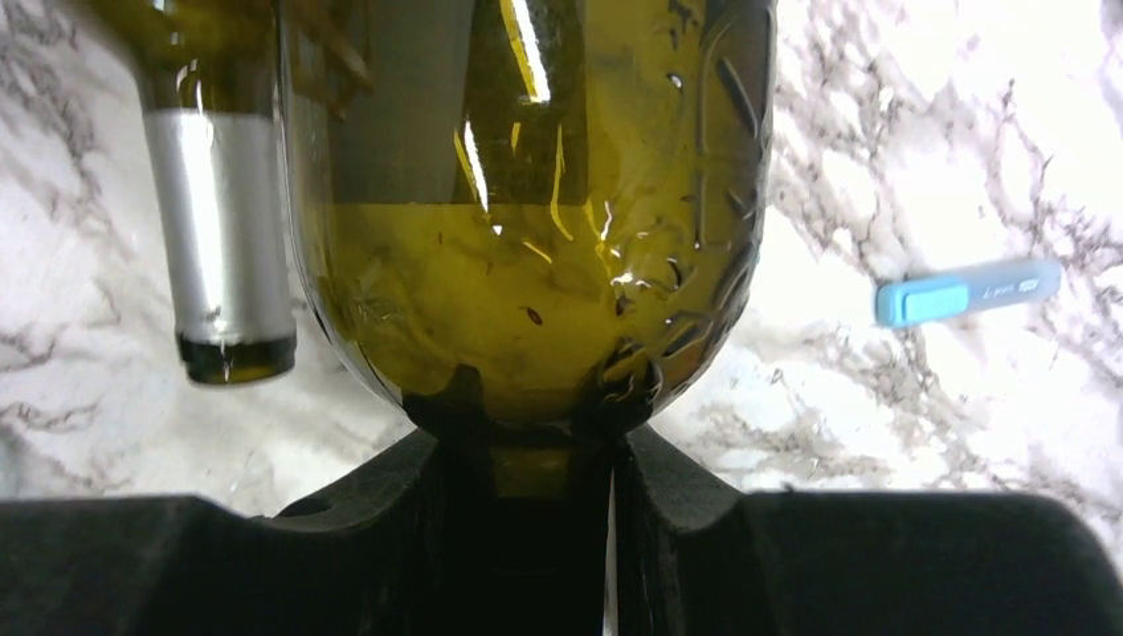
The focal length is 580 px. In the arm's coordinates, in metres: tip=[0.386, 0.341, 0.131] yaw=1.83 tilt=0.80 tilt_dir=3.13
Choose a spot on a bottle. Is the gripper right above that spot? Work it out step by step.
Bottle: pixel (200, 43)
Spot straight below the gripper: (544, 394)
Gap right in the image ≈ -0.078 m
Gap up in the image ≈ 0.087 m
Image right, in the arm's axes = (cos(yaw), sin(yaw)) = (cos(1.83), sin(1.83)) = (-0.256, 0.967)
Image up, in the arm's axes = (-sin(yaw), cos(yaw)) = (-0.967, -0.256)
Move = gap right · image right + gap up · image up = -0.078 · (-0.256, 0.967) + 0.087 · (-0.967, -0.256) = (-0.064, -0.098) m
Goal = tip + move = (0.386, 0.341) + (-0.064, -0.098) = (0.322, 0.243) m
Distance to move = √((-0.064)² + (-0.098)²) = 0.117 m
Lined up (within 0.02 m)? 0.117 ≥ 0.02, so no
